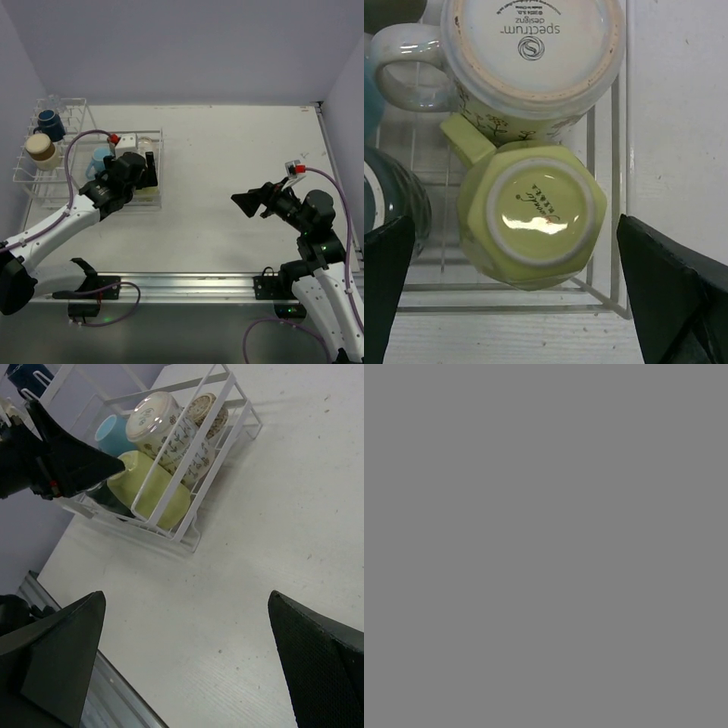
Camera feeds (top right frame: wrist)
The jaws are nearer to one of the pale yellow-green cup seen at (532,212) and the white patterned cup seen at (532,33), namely the pale yellow-green cup.
